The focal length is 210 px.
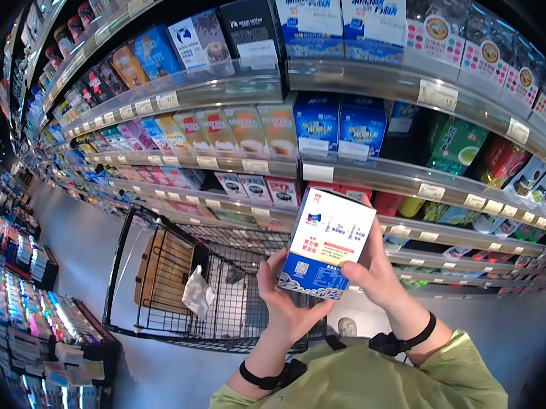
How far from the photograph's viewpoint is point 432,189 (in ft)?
1.19

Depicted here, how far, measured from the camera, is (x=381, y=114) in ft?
1.00

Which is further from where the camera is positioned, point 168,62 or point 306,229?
point 168,62

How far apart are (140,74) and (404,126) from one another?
60.7cm

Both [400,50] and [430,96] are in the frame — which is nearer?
[400,50]

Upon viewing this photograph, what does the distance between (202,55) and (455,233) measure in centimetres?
86.3

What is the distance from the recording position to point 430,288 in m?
1.06

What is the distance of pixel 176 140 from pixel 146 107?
0.14 metres

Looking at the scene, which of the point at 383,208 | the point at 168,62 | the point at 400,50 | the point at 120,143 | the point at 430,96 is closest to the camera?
the point at 400,50

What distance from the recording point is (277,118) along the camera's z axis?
37.9 cm

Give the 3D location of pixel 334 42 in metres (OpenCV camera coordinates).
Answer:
(0.082, -0.216, 0.210)

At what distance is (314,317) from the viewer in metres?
0.25

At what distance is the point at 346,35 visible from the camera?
0.638 ft

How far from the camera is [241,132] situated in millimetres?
434

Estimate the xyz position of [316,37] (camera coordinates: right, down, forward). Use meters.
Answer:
(0.058, -0.223, 0.211)

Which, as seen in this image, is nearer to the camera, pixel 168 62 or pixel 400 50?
pixel 400 50

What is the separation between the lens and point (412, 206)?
51.3cm

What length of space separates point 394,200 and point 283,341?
0.42 meters

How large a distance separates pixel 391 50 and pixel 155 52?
39.9 cm

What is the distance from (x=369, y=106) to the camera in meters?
0.32

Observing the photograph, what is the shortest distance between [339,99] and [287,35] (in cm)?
15.9

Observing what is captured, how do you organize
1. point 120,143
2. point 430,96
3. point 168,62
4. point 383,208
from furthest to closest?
1. point 120,143
2. point 383,208
3. point 168,62
4. point 430,96

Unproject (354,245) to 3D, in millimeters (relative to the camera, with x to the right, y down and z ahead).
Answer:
(92, 46, 221)
